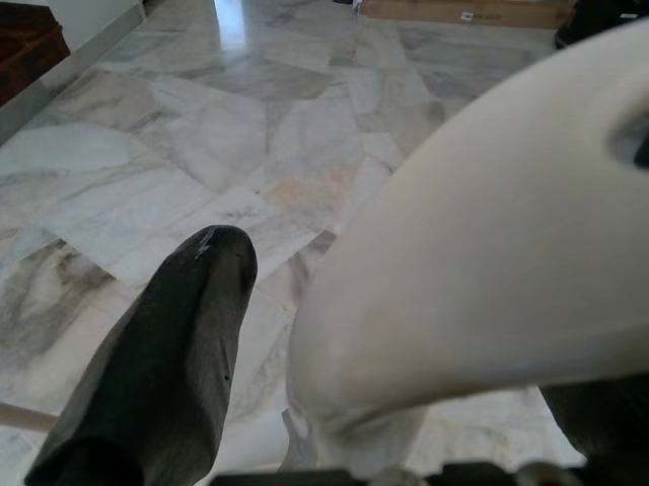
What distance separates the spot at column 77, row 188 from the camera? 112.2 cm.
quick q: the dustpan handle near column 487, row 263 under 10 cm from the cam? (yes/no) Yes.
How far does the camera sit from the spot at column 276, row 179? 115.9 cm.
Between the spot at column 537, row 355 and the spot at column 266, row 363, how much farther out is the latter? 74.5 cm.
Distance of the spot at column 389, row 269 from the lens? 6.0 cm.
Which one is closer to the lens, the spot at column 600, row 371 or the spot at column 477, row 454, in this image? The spot at column 600, row 371.
How far would I have to move to get from the spot at column 77, row 188 to the dustpan handle near column 487, row 263 in a straight line? 128.8 cm.
